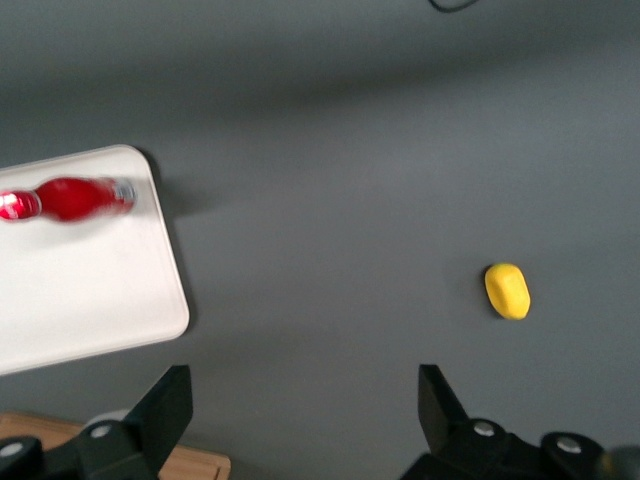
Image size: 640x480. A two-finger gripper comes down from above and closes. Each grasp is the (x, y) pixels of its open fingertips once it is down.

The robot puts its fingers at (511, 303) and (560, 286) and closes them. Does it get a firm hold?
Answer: No

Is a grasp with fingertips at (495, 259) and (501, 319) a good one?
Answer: Yes

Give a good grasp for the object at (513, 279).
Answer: [[482, 303], [525, 275]]

